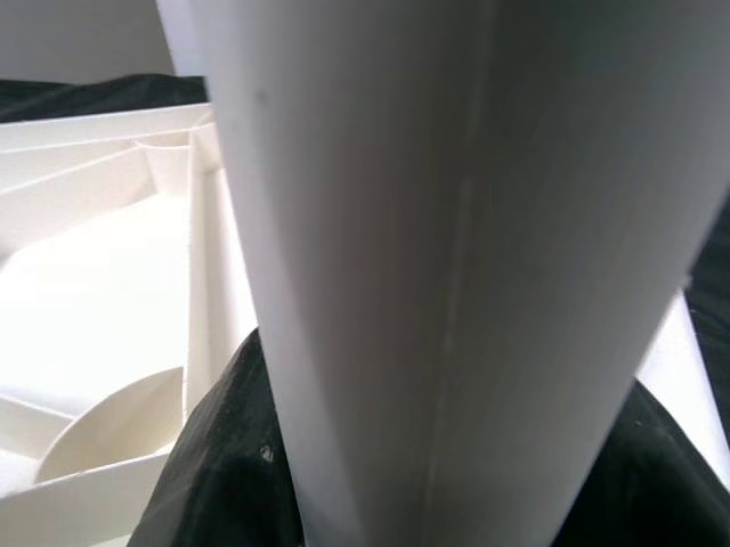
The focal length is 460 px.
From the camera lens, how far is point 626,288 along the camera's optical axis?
0.05m

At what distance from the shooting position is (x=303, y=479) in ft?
0.20

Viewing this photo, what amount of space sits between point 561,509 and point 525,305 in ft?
0.11

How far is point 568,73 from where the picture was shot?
1.59 inches

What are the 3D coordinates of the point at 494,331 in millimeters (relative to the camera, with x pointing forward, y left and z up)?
(53, -15, -7)

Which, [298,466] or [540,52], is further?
[298,466]

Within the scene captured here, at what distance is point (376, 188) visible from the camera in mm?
47

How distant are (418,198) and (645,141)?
22mm

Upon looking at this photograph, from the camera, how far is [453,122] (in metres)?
0.04

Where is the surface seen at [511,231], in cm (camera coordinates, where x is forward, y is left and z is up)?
(4.7, -1.5, 0.4)

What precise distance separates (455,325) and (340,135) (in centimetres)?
2.4

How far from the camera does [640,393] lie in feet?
0.21

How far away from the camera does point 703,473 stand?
58 millimetres

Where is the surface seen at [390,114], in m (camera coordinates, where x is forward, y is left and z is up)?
(0.043, -0.002, 0.014)

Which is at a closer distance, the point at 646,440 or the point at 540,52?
the point at 540,52

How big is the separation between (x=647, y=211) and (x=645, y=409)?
0.03 m

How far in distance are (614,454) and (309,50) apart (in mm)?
62

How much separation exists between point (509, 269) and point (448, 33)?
0.02 meters

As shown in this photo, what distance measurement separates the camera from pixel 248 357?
2.71 inches

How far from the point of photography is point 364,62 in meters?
0.04
